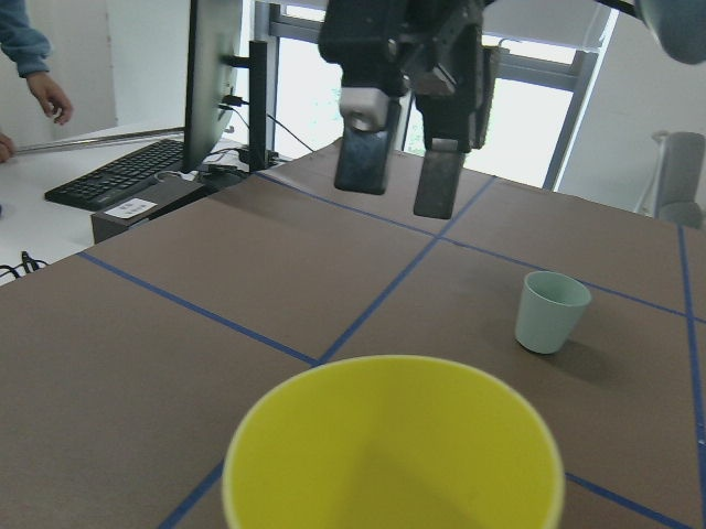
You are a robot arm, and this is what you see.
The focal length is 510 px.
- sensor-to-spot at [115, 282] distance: 66 cm
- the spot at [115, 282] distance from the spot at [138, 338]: 12 cm
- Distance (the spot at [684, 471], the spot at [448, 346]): 27 cm
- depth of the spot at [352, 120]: 21 cm
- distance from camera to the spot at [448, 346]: 63 cm
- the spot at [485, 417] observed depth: 16 cm
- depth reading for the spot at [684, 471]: 50 cm
